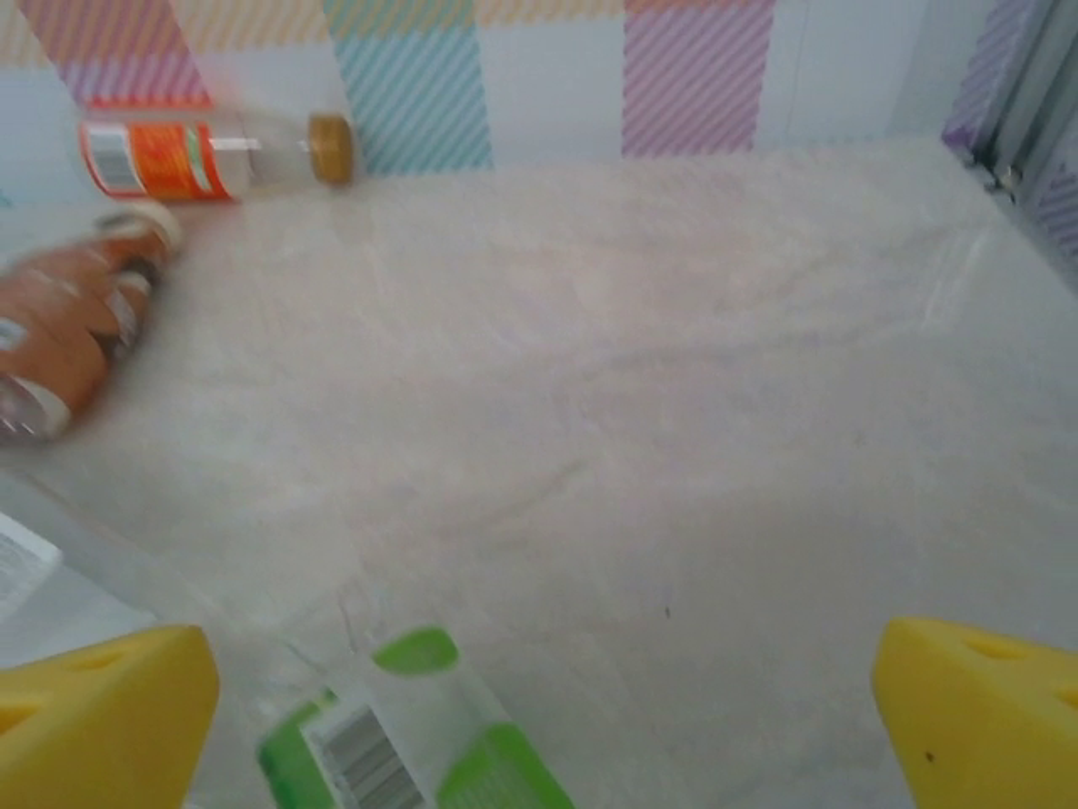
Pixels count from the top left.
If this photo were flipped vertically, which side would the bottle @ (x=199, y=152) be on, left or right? left
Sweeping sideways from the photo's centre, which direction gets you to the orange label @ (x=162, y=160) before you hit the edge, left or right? left
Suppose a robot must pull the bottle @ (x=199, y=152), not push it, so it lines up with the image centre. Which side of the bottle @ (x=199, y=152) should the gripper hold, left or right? right
